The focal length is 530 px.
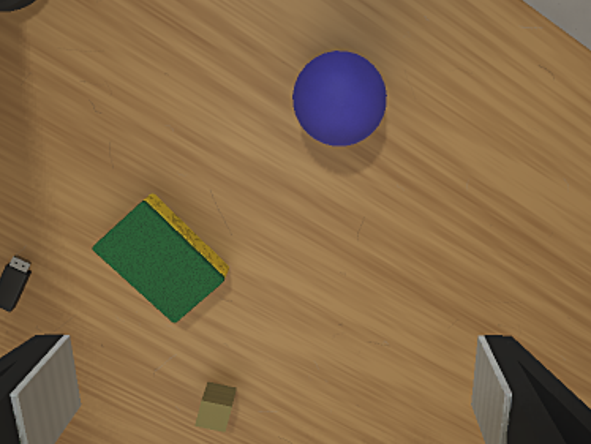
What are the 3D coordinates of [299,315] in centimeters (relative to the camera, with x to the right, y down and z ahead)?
(0.5, 8.0, 46.2)

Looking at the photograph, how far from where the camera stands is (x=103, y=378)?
1.604 ft

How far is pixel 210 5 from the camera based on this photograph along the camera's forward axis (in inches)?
15.23

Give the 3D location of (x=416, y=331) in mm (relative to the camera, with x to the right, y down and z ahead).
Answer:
(108, 96, 462)

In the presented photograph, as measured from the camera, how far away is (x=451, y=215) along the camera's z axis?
42.7 cm

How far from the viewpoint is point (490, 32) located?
1.251 feet

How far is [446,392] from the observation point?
0.480m

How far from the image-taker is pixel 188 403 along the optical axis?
1.620 feet

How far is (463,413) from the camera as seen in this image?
0.486 meters

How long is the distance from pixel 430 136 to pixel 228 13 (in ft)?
0.588

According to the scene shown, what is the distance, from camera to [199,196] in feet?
1.420
